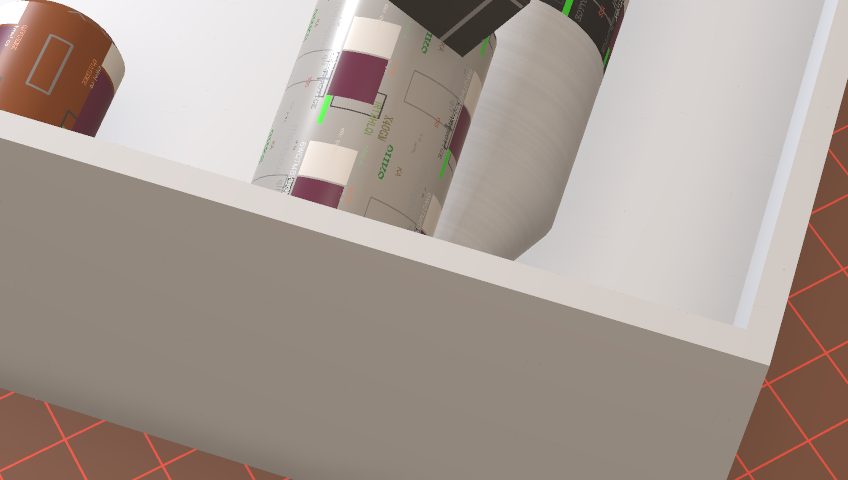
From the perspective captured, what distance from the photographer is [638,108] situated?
3.238 ft

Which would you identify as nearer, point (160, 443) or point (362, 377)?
point (362, 377)

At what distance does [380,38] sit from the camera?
32.06 inches

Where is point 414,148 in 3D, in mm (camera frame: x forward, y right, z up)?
(807, -4, 35)

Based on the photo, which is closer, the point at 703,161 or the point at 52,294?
the point at 52,294

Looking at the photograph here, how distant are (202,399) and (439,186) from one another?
131 mm

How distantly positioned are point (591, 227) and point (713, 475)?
0.704 feet

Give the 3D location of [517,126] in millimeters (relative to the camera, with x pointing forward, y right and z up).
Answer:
(882, 39, 47)

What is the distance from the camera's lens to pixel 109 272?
779 mm

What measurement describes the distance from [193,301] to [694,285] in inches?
10.34

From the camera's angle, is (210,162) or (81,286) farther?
(210,162)

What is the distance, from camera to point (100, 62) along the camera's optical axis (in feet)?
3.064

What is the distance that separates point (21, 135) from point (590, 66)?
0.966 ft

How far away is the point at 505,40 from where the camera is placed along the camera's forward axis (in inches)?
35.32

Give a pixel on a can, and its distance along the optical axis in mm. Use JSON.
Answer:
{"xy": [373, 115], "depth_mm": 804}

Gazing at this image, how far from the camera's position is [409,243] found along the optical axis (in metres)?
0.699

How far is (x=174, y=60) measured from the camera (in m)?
0.994

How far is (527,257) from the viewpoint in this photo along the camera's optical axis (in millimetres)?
946
